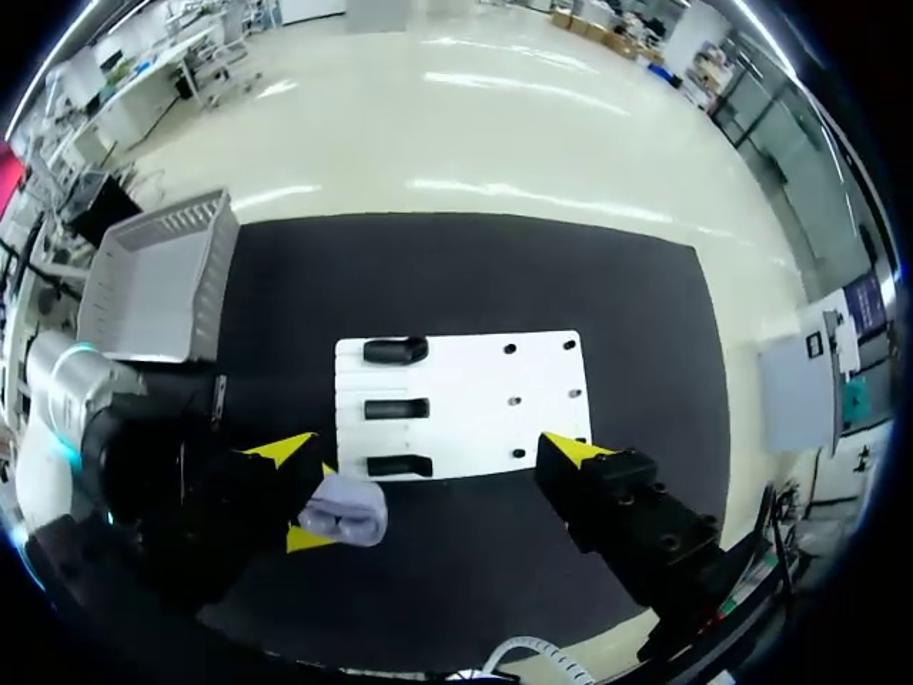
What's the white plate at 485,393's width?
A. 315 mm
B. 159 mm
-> B
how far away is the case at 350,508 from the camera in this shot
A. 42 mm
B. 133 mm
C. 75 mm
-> B
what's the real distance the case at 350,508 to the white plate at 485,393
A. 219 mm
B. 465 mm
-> A
